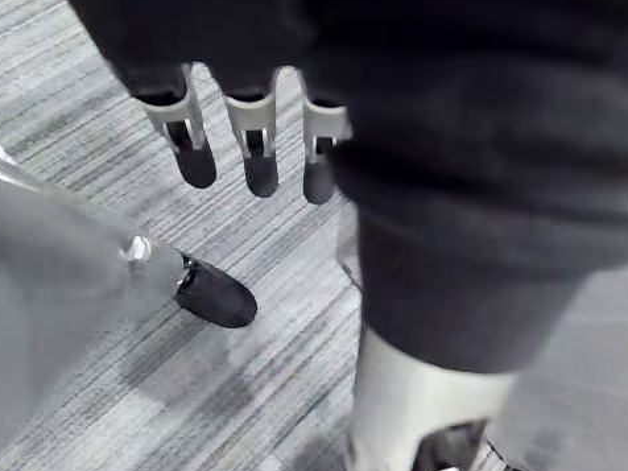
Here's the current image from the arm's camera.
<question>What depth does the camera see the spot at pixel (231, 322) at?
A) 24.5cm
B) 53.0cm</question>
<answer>B) 53.0cm</answer>
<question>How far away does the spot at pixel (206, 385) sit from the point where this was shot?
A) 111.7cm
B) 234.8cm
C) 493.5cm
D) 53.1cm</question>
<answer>D) 53.1cm</answer>
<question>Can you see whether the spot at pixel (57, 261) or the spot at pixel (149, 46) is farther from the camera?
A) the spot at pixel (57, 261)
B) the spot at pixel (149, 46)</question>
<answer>A) the spot at pixel (57, 261)</answer>
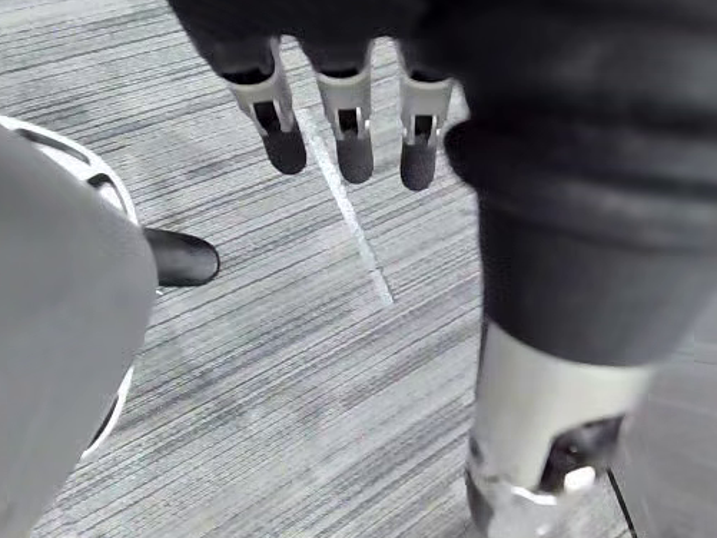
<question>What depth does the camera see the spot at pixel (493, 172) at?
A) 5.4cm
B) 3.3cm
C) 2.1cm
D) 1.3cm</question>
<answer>A) 5.4cm</answer>
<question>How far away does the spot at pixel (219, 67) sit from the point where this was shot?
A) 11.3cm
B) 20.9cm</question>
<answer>A) 11.3cm</answer>
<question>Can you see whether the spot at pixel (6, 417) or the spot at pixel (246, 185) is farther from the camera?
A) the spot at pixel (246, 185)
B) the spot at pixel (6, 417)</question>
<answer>A) the spot at pixel (246, 185)</answer>
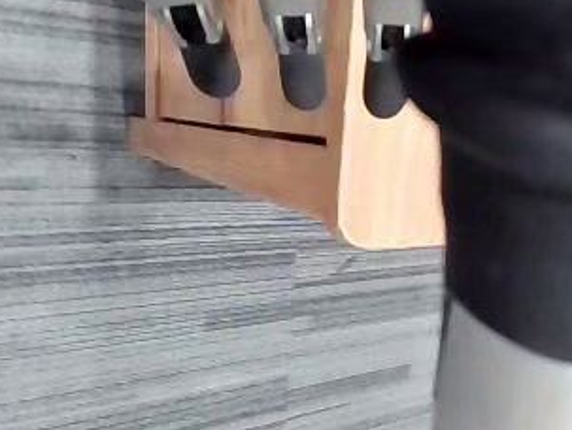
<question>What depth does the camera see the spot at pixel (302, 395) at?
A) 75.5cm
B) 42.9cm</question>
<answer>A) 75.5cm</answer>
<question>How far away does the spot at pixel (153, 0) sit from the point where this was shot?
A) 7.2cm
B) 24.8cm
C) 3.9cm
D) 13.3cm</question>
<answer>D) 13.3cm</answer>
